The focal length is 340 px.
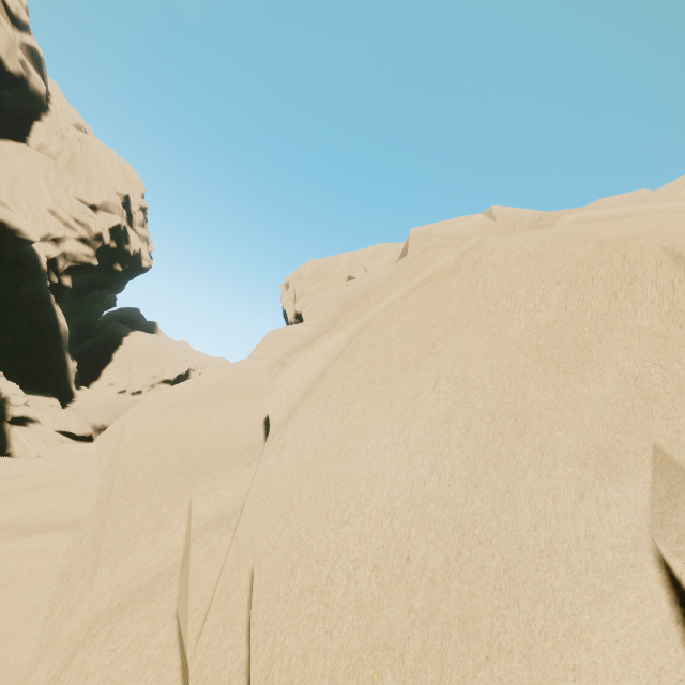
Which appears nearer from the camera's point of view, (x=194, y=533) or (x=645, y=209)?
(x=194, y=533)

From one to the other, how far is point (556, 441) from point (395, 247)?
5.38m

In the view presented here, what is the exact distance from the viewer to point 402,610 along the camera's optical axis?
4.09ft

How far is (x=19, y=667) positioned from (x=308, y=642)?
301 cm

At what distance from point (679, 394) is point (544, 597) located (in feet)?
3.87

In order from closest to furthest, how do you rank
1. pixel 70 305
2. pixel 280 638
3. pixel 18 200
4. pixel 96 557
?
pixel 280 638 → pixel 96 557 → pixel 18 200 → pixel 70 305

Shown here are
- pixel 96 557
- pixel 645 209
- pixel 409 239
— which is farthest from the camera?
pixel 409 239

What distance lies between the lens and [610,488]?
53.6 inches

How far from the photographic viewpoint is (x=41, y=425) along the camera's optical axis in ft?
96.8

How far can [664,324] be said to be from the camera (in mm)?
1879

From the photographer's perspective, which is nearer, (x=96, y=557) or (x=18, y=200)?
(x=96, y=557)

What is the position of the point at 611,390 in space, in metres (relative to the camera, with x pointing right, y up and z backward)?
(1.34, -0.24, -1.71)

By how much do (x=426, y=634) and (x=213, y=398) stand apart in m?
3.12

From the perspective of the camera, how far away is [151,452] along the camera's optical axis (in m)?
3.02

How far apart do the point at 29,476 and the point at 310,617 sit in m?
7.83

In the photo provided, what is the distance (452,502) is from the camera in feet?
4.77

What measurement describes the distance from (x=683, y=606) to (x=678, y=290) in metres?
1.66

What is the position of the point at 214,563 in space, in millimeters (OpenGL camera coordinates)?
(-711, -1229, -1904)

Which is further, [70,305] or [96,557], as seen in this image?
[70,305]

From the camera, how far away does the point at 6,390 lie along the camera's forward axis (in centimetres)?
2812

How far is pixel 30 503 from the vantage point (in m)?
5.05

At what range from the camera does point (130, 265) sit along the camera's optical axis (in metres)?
56.6

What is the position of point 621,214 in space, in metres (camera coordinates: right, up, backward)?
(2.41, 1.10, -2.96)
